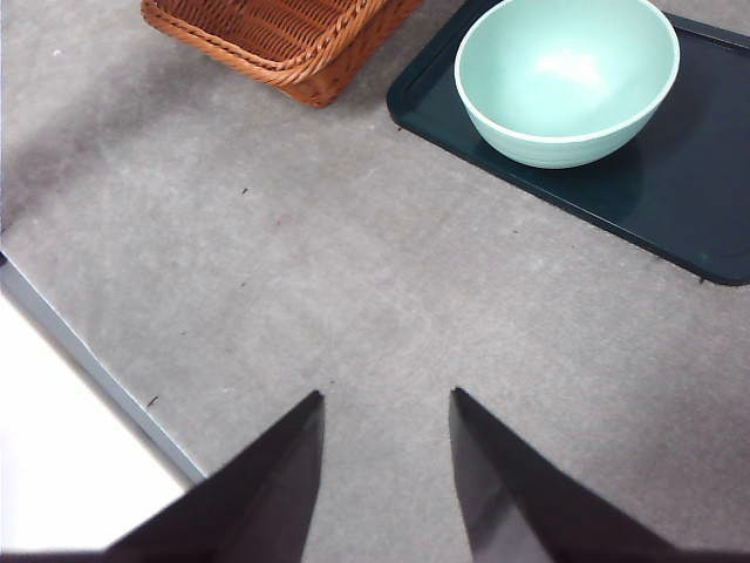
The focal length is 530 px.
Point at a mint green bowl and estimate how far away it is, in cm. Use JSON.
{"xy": [567, 77], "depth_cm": 35.5}
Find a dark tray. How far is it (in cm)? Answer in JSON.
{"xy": [690, 198], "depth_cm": 30.6}
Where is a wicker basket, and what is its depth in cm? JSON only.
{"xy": [280, 34], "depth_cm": 44.3}
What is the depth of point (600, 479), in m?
0.259
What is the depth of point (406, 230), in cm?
34.4
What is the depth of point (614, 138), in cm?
28.5
